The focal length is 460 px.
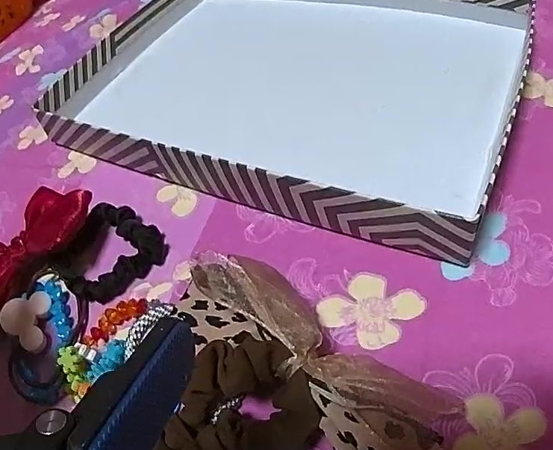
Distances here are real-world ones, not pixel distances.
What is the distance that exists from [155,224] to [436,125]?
175mm

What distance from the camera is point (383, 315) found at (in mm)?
195

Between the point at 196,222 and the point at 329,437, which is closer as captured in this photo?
the point at 329,437

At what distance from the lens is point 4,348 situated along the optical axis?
0.24 metres

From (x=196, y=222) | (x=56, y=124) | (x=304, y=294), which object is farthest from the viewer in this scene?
(x=56, y=124)

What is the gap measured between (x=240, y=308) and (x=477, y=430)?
0.10 m

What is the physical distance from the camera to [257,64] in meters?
0.33

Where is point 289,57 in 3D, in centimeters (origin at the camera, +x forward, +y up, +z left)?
(33.0, 12.4, -0.7)

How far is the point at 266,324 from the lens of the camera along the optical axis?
17.2 centimetres

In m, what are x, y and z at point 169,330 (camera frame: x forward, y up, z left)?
(0.106, -0.025, 0.026)

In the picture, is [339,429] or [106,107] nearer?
[339,429]

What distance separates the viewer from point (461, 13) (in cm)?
31.2

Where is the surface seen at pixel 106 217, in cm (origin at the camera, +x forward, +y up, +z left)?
(26.3, 0.3, 10.3)

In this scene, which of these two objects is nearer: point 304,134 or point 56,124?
point 304,134

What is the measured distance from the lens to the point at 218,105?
31.4 centimetres

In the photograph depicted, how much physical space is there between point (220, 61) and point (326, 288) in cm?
22.1

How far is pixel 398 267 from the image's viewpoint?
0.21m

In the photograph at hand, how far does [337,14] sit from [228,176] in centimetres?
20.8

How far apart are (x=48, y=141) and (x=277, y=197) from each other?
23.9 centimetres

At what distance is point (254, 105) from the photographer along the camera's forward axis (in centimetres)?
30.5

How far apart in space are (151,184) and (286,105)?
102 mm

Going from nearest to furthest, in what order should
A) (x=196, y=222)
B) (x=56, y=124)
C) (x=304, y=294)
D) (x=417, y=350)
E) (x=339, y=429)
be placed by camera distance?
1. (x=339, y=429)
2. (x=417, y=350)
3. (x=304, y=294)
4. (x=196, y=222)
5. (x=56, y=124)

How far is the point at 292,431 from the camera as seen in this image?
0.513 ft
